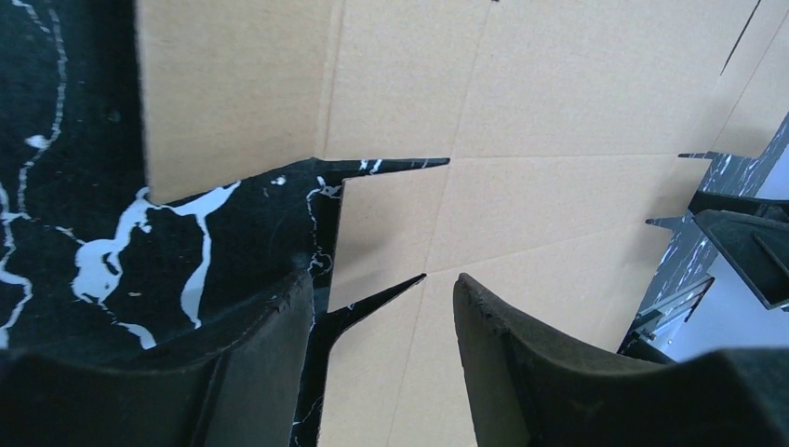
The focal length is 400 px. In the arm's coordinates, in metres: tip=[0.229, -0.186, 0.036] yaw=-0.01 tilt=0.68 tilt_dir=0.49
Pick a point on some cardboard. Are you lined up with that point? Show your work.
Cardboard: at (557, 112)
Going straight down, the gripper lands at: (353, 250)
Gap right in the image: about 0.118 m
Gap up in the image: about 0.036 m
Image right, in the arm's axes = (cos(yaw), sin(yaw)) = (cos(-0.01), sin(-0.01)) = (1.000, -0.010)
Image up, in the arm's axes = (-sin(yaw), cos(yaw)) = (0.010, 1.000)
Move = gap right * image right + gap up * image up = 0.118 * (1.000, -0.010) + 0.036 * (0.010, 1.000) = (0.118, 0.035) m
New position = tip + move = (0.229, -0.186) + (0.118, 0.035) = (0.347, -0.151) m
Length of the move = sqrt(0.118^2 + 0.035^2) = 0.123 m
Lined up (within 0.02 m)? 0.123 >= 0.02, so no
